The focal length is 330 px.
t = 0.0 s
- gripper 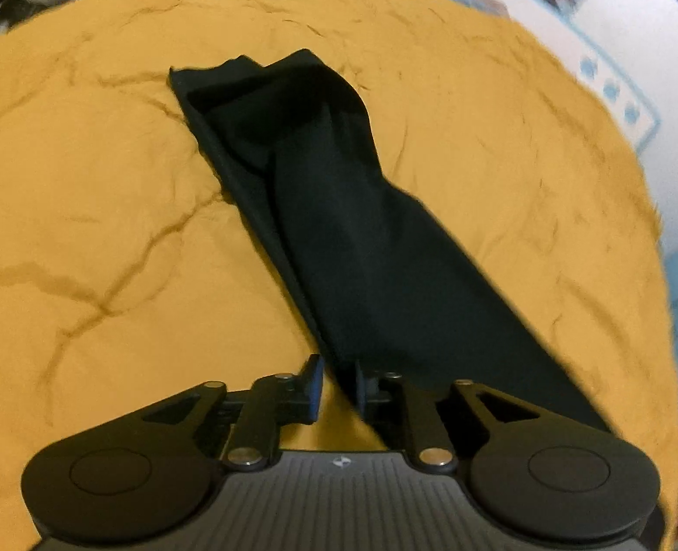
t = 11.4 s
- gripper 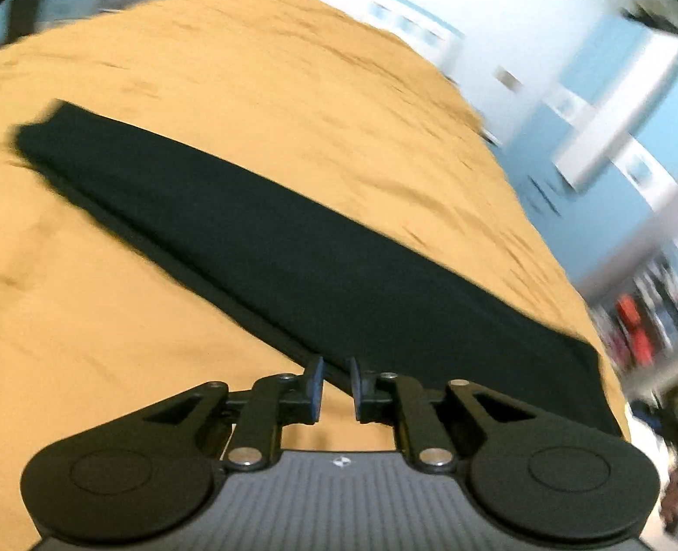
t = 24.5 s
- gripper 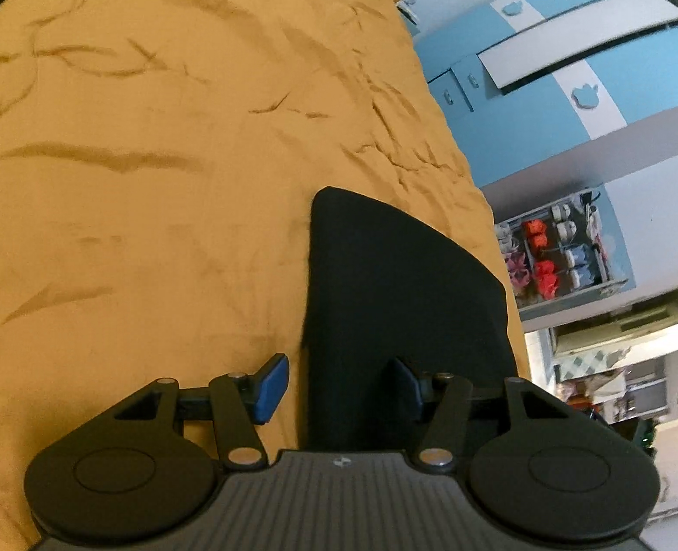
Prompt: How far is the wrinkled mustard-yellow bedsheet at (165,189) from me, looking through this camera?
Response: roughly 12.9 centimetres

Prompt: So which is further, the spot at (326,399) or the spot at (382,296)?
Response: the spot at (382,296)

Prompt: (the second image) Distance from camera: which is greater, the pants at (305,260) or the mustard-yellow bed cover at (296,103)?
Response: the mustard-yellow bed cover

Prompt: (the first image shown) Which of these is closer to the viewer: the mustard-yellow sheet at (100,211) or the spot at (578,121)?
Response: the mustard-yellow sheet at (100,211)

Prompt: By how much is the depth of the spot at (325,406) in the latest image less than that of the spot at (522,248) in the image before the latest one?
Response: 51.2 centimetres

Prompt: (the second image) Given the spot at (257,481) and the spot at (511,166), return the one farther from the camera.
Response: the spot at (511,166)

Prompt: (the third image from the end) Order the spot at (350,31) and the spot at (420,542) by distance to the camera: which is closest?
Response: the spot at (420,542)

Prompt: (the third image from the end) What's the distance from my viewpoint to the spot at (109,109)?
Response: roughly 22.5 centimetres

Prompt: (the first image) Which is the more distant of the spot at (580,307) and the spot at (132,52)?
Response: the spot at (580,307)

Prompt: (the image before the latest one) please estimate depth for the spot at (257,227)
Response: roughly 32.5 centimetres

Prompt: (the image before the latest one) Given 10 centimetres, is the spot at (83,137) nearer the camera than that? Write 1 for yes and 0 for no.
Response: 0

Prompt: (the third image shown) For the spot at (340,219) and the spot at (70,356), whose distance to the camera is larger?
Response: the spot at (340,219)

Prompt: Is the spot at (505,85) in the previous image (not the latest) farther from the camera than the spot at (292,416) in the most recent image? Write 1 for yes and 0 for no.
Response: 1

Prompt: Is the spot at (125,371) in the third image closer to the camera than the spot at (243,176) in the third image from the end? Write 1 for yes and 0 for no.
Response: 1

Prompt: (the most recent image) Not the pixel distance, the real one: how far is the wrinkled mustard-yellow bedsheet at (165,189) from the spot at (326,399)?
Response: roughly 11.9 centimetres

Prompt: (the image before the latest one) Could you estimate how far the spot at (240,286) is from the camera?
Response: roughly 26.5 centimetres

